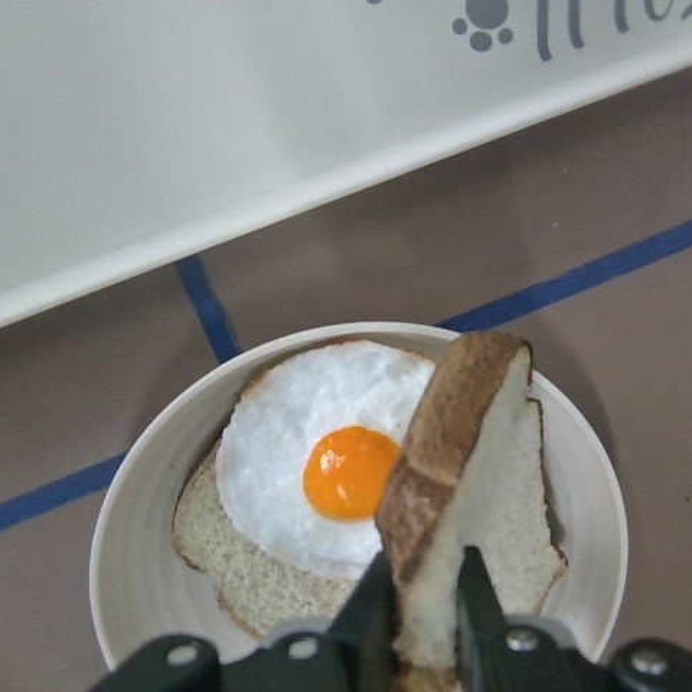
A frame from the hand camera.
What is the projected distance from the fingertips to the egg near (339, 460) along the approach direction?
7 cm
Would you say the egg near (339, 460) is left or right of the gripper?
left
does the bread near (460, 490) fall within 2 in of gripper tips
yes
